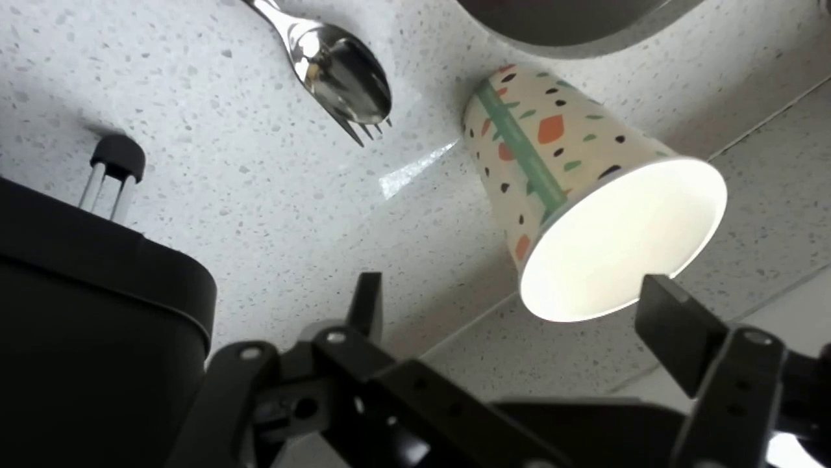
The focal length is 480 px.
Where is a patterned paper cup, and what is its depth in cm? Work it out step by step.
Location: (607, 203)
Opposite edges: (520, 292), (619, 119)
Size in pixels = √((619 − 520)² + (292 − 119)²) = 199 px
Actual size ≈ 7.9 cm
Depth = focal length × actual size ÷ size in pixels = 480 × 7.9 ÷ 199 = 19.1 cm
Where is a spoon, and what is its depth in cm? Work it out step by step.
Location: (335, 65)
Opposite edges: (296, 74), (349, 32)
Size in pixels = √((349 − 296)² + (74 − 32)²) = 68 px
Actual size ≈ 2.9 cm
Depth = focal length × actual size ÷ size in pixels = 480 × 2.9 ÷ 68 = 20.5 cm
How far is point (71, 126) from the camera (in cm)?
20.7
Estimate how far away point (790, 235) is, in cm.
29.7
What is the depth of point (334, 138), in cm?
24.8
